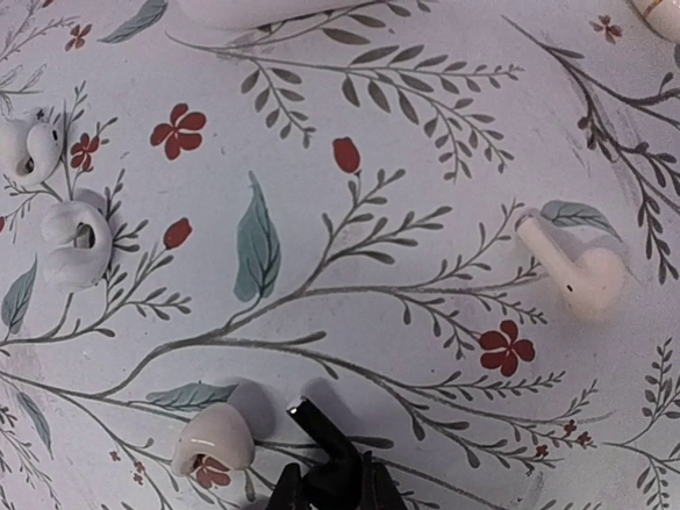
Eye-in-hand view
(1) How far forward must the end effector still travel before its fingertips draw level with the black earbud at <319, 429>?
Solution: 0.007 m
